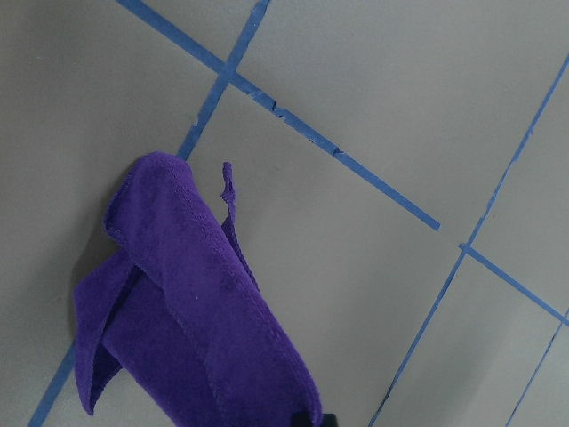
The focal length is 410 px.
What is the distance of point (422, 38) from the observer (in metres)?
0.413

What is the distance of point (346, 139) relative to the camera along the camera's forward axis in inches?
15.65

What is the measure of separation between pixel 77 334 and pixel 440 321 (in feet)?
1.505

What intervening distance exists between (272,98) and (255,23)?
5.8 centimetres

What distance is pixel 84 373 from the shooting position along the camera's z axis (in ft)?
0.978

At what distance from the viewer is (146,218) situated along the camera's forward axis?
0.890 ft

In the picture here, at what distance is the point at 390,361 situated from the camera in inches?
21.11

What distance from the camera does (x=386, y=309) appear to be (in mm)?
502

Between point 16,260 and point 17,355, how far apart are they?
73 mm

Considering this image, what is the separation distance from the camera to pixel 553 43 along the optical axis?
53.0 centimetres

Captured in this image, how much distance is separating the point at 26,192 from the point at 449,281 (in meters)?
0.495

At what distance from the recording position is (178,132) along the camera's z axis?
312 mm

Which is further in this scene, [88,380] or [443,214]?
[443,214]

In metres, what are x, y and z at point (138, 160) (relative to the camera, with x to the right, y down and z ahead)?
(-0.107, -0.041, 0.302)

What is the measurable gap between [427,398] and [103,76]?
0.594m

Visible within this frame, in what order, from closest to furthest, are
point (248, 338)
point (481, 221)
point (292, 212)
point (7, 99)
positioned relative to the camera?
point (248, 338) < point (7, 99) < point (292, 212) < point (481, 221)

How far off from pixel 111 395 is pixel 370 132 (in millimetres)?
333

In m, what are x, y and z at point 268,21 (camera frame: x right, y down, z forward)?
(-0.013, -0.153, 0.325)

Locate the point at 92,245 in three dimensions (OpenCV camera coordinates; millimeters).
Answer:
(-141, 21, 303)

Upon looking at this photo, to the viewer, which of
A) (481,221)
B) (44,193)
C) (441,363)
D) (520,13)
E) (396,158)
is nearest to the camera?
(44,193)

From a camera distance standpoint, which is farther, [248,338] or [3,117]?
[3,117]

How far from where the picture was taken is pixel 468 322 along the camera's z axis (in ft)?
2.009

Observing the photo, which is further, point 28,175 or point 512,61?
point 512,61
